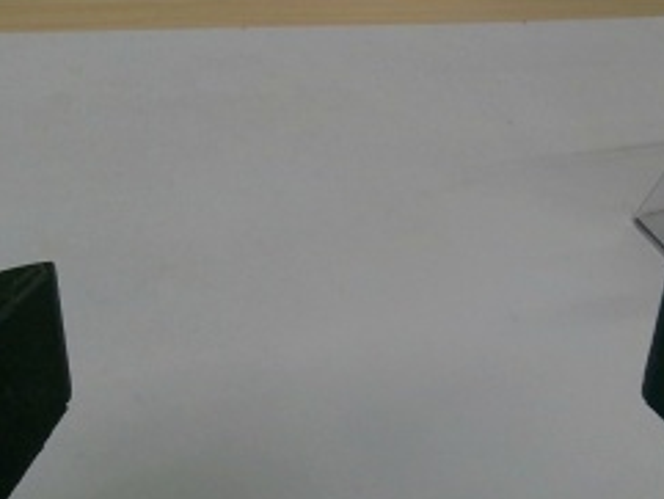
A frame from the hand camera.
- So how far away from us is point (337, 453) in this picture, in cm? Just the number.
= 18.2
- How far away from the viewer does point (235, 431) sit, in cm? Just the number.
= 18.1
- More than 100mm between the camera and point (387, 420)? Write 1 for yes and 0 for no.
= 1
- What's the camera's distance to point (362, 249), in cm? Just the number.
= 24.6
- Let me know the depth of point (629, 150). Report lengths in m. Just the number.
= 0.336
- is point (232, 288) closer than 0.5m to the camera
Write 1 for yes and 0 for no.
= 1
